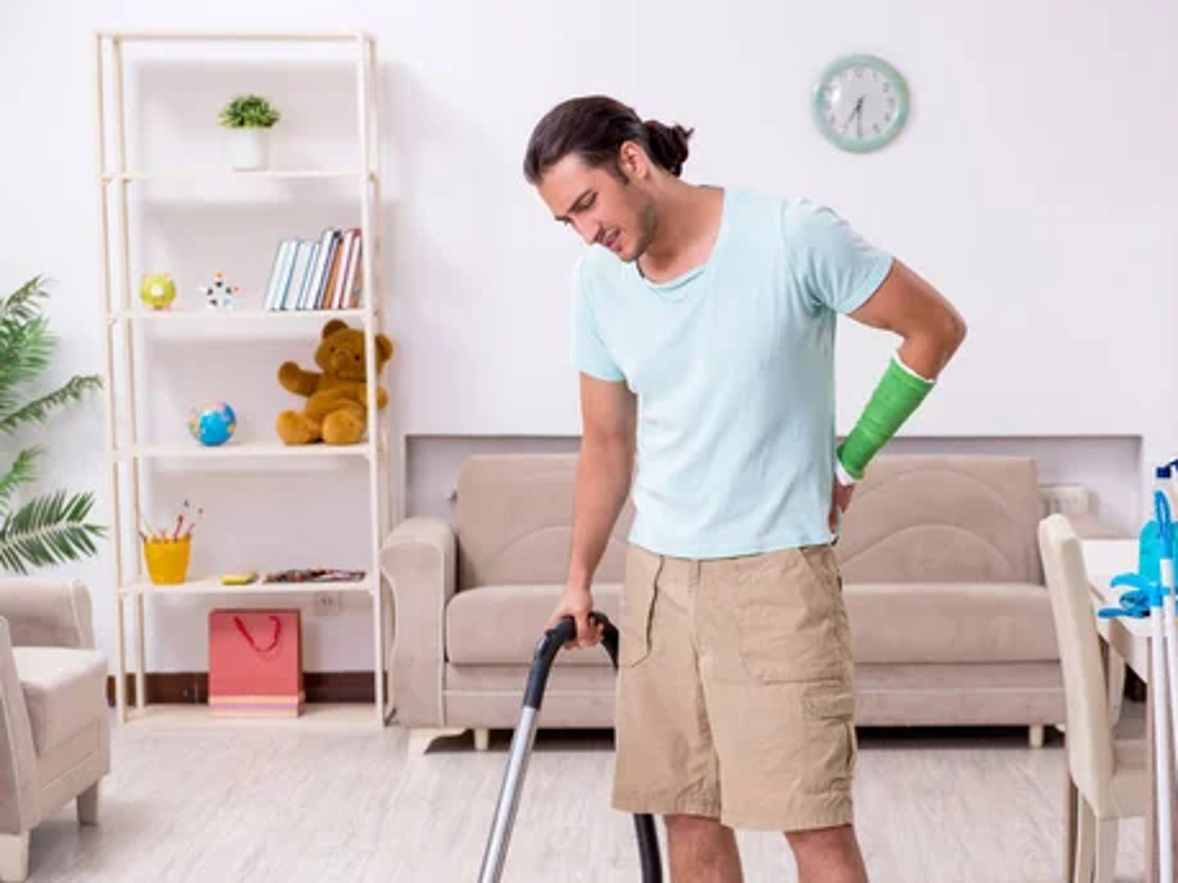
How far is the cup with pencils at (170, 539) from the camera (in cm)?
548.0
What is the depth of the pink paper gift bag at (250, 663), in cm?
555.1
